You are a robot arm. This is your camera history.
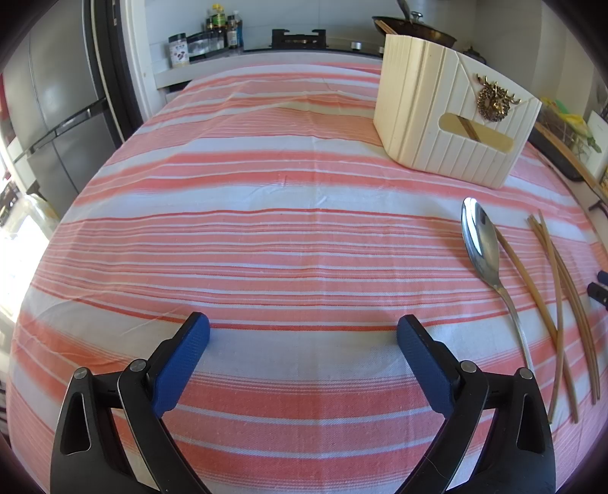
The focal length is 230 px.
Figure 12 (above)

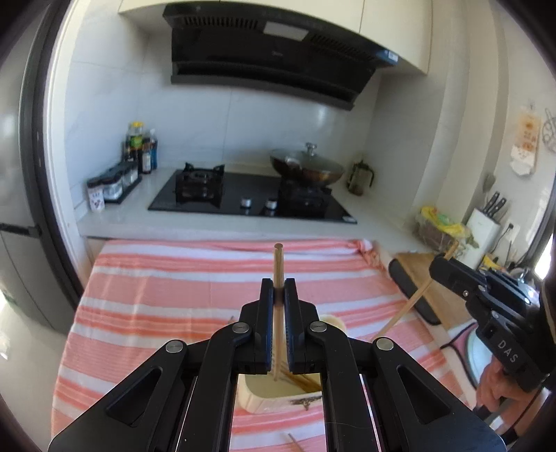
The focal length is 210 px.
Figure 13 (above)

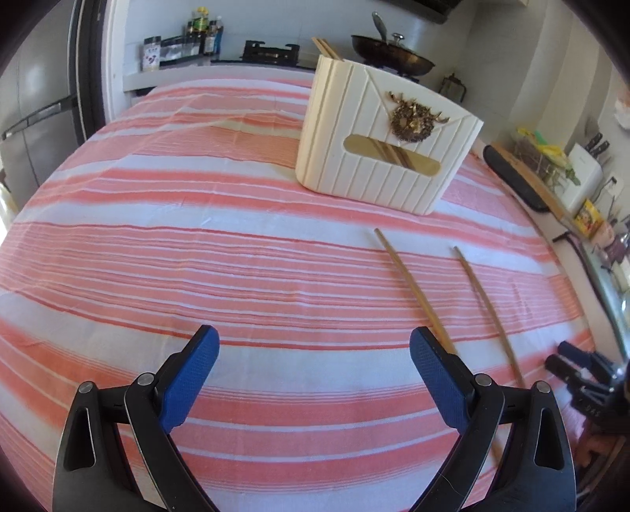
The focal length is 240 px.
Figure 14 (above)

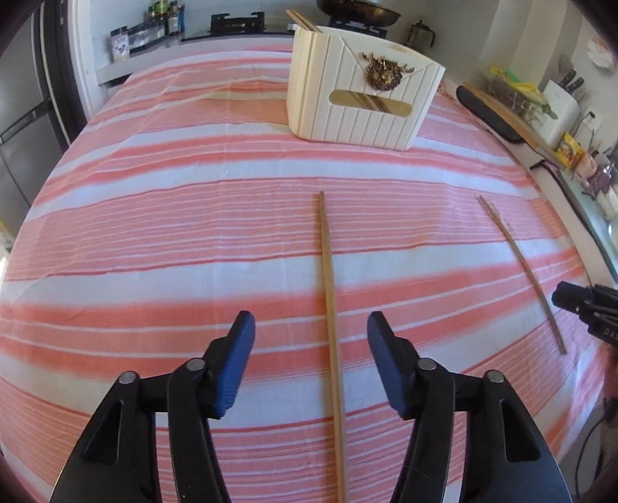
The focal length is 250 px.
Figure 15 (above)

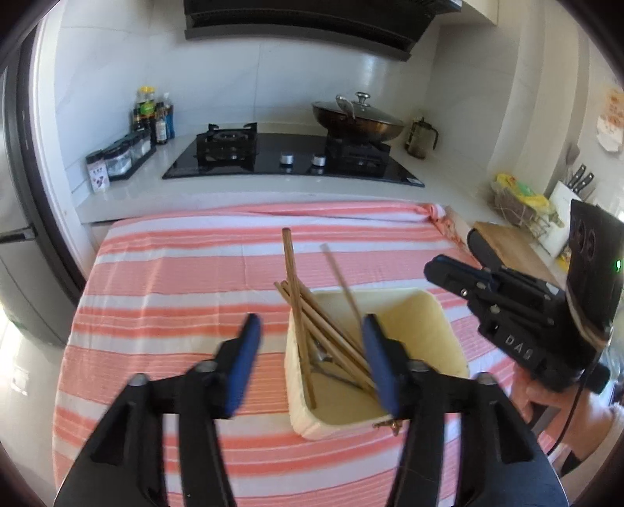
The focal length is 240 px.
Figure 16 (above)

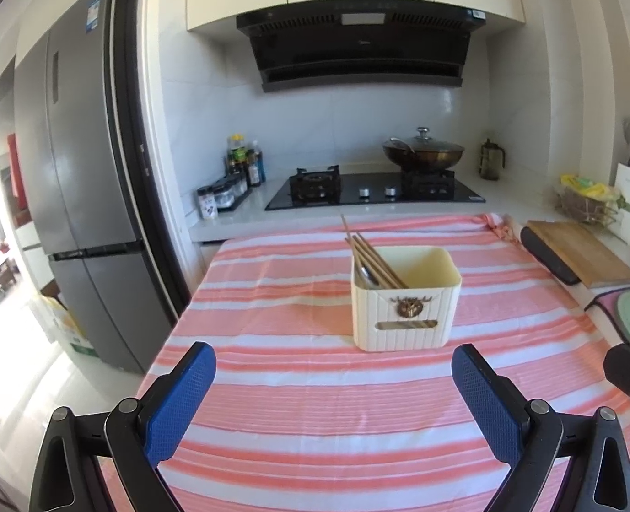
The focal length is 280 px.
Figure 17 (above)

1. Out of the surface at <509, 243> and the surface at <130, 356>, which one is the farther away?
the surface at <130, 356>
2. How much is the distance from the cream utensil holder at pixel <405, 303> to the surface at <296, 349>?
about 20.0 centimeters
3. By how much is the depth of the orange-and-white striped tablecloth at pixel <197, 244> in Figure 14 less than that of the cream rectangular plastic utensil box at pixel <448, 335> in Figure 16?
5.3 centimeters
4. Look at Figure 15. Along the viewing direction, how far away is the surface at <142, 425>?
about 4.6 centimeters
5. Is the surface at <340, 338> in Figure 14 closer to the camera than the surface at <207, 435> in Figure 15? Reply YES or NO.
NO
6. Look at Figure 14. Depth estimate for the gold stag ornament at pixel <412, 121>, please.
about 16.2 centimeters
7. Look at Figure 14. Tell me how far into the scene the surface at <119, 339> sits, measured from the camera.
about 10.4 centimeters
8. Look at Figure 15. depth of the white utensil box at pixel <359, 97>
about 21.4 centimeters
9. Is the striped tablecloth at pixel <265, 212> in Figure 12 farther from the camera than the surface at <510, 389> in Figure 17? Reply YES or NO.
YES
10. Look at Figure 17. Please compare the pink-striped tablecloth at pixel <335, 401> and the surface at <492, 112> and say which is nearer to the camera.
the pink-striped tablecloth at pixel <335, 401>
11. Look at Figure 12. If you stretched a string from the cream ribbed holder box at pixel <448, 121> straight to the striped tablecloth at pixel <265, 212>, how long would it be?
about 17.5 centimeters
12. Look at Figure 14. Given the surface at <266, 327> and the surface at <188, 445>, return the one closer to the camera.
the surface at <188, 445>
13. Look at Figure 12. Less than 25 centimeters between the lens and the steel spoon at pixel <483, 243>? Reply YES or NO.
YES
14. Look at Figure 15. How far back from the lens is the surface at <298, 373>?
about 12.9 centimeters
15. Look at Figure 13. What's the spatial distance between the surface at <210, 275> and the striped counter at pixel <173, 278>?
about 9.4 centimeters
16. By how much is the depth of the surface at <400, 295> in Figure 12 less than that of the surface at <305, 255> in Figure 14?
5.2 centimeters
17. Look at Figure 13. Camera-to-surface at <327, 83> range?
about 80.3 centimeters
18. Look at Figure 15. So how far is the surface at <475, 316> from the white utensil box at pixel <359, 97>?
about 23.4 centimeters
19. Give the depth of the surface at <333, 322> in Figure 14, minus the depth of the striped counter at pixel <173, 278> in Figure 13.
-32.6 centimeters
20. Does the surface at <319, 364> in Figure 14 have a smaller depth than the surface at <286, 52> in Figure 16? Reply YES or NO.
YES
